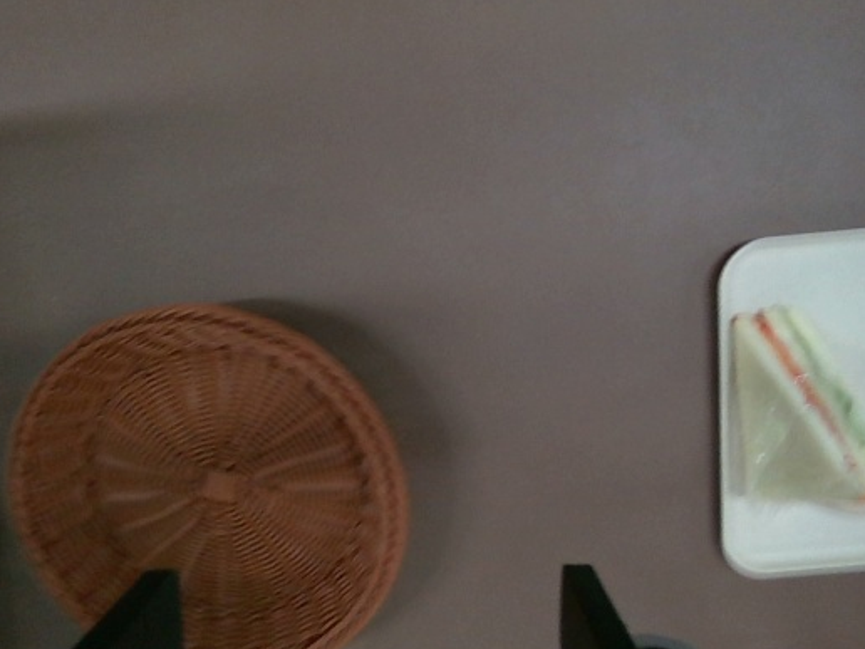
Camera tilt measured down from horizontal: 80°
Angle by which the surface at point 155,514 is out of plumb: 86°
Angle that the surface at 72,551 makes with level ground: 55°
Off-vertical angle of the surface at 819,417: 83°
